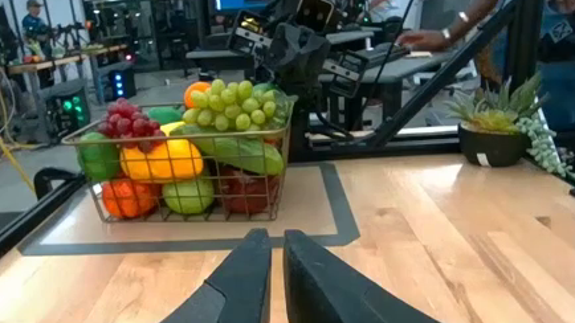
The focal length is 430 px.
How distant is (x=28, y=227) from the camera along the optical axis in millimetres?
533

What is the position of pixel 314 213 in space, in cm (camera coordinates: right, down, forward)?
(3.3, 6.8, 55.8)

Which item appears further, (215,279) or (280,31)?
(280,31)

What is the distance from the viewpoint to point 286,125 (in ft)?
1.68

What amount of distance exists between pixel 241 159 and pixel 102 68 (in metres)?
5.24

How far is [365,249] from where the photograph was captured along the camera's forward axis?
0.47m

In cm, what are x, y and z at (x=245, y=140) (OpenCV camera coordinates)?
(-5.0, -2.3, 50.1)

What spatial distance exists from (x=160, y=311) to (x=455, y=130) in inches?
24.88

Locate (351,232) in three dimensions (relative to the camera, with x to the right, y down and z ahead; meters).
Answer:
(0.072, 0.083, 0.507)

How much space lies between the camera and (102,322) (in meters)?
0.36

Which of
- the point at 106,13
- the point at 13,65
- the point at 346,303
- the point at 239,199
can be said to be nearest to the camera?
the point at 346,303

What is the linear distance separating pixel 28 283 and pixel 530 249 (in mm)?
519

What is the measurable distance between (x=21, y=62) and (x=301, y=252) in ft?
16.75

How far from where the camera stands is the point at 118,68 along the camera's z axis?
505.4 centimetres

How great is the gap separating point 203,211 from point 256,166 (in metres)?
0.10

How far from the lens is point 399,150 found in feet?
2.50

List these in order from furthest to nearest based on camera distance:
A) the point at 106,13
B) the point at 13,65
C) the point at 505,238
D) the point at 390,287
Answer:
the point at 106,13, the point at 13,65, the point at 505,238, the point at 390,287

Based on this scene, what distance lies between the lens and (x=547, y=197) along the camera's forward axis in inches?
22.57

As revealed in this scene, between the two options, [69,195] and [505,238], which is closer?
[505,238]

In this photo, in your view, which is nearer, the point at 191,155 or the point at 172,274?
the point at 172,274

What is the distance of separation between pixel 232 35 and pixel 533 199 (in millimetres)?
435

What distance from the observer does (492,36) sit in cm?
71.3

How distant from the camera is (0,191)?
304.3cm
